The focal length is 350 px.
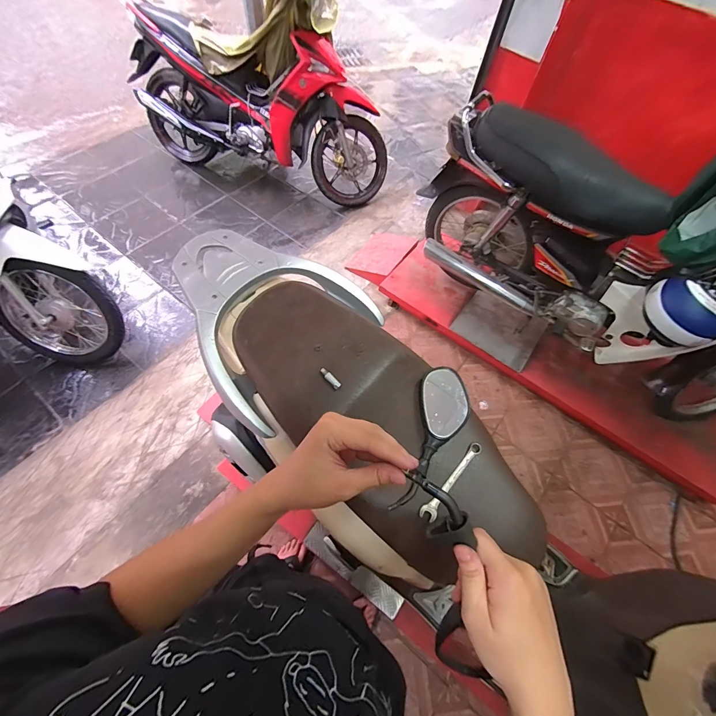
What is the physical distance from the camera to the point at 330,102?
6.686 ft

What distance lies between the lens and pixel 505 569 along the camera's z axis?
0.30 metres

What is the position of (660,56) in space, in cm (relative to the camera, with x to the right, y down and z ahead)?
(137.6, -137.1, 157.9)

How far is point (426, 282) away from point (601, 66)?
4.330 feet

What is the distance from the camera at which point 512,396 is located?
1.72 meters

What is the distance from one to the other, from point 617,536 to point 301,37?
2.75 m

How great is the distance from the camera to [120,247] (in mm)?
2123

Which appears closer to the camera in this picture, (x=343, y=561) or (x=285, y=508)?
(x=285, y=508)

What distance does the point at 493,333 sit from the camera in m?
1.77

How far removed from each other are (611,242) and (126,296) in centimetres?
238.5

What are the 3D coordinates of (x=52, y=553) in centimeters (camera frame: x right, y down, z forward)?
(-110.3, 70.6, 125.1)

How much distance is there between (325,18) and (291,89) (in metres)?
0.38

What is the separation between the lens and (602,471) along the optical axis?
61.42 inches

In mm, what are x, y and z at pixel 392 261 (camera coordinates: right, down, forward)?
(192, -531, 1906)

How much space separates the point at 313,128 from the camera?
6.896ft

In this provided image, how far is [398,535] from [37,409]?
185.9cm

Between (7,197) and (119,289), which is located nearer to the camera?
(7,197)

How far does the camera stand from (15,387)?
165.7 centimetres

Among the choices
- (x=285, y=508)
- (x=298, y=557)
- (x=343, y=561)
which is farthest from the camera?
(x=298, y=557)

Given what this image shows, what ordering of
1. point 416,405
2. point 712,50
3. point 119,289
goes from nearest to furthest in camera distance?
point 416,405 < point 712,50 < point 119,289

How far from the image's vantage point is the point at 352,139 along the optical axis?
2.18 metres

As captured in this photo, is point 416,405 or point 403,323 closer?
point 416,405

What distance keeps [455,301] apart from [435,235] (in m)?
0.36
